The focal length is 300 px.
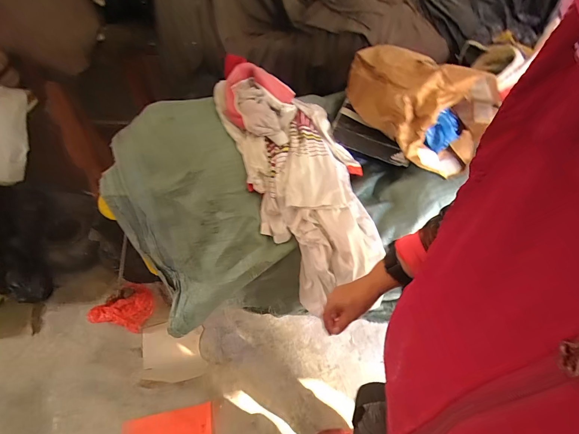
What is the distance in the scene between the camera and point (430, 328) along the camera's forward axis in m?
0.237

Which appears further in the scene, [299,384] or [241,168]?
[299,384]

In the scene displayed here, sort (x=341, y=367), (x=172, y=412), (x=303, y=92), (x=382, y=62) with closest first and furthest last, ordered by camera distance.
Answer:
(x=382, y=62) → (x=303, y=92) → (x=172, y=412) → (x=341, y=367)

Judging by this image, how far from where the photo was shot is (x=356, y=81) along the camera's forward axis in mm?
760

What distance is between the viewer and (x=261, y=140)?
72.2 cm

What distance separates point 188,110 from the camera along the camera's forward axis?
73.9 centimetres

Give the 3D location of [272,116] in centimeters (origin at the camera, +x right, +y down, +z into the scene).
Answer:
(-4.3, -25.0, 74.8)

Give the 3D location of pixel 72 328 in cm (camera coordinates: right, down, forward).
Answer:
(-91.1, 46.7, 126.6)

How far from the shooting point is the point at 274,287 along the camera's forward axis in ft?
2.753

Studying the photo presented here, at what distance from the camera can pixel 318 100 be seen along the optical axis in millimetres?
868

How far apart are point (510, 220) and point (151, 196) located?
29.36 inches

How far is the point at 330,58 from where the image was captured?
88.3cm

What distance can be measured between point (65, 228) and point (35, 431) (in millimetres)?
808

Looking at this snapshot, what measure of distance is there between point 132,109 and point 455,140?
1298 millimetres

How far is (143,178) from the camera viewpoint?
0.741m

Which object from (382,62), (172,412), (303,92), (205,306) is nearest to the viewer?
(382,62)

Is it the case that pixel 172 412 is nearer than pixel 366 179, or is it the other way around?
pixel 366 179

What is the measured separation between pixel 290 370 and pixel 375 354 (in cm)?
35.2

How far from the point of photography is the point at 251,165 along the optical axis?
2.355ft

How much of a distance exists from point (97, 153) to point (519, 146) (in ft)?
3.947

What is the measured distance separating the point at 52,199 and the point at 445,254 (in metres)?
1.643

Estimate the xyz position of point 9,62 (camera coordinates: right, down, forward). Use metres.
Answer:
(-0.969, -0.534, 1.044)

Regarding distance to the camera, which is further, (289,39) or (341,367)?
(341,367)
